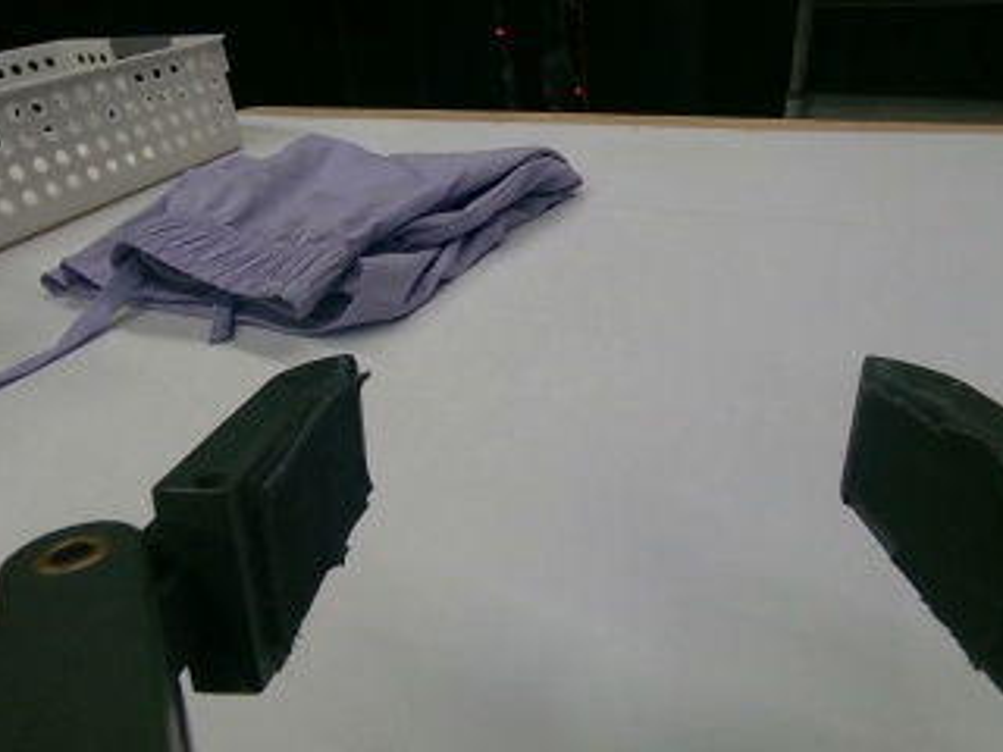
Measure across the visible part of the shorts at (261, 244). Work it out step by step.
True size ≈ 28.7 cm
Edge pixels: (45, 285), (578, 186)
Size in pixels = √((578 − 45)² + (285 − 186)²) = 542 px
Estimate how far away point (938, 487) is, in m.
0.08
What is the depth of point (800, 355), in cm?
24.8
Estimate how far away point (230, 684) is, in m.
0.07
